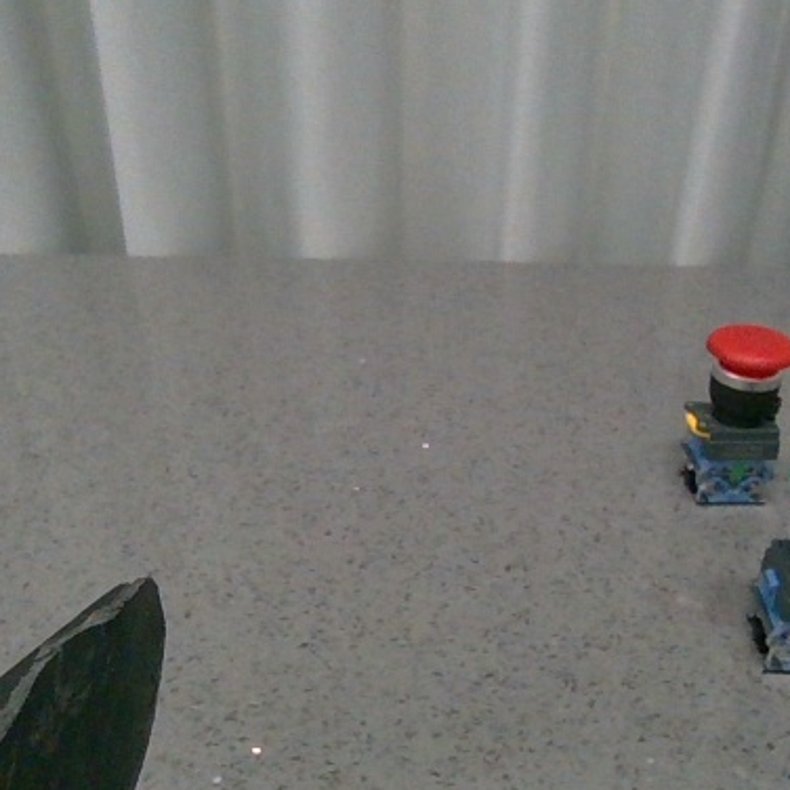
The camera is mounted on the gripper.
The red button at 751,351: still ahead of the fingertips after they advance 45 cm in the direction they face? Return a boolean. False
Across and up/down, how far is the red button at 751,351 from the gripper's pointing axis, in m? Right by 0.133 m, down by 0.082 m
